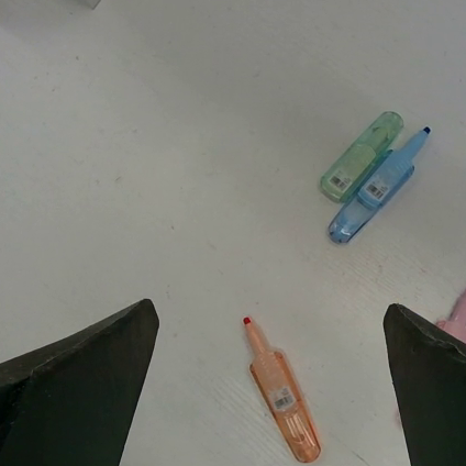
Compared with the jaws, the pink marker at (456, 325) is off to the right.
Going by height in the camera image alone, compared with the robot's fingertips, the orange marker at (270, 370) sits lower.
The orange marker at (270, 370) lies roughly 18.6 centimeters from the fingertips.
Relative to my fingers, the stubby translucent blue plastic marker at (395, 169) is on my right.
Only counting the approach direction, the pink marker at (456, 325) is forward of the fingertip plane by 8.4 centimeters.
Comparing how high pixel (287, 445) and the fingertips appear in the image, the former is lower.
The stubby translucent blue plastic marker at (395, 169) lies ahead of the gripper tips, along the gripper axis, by 18.8 centimeters.
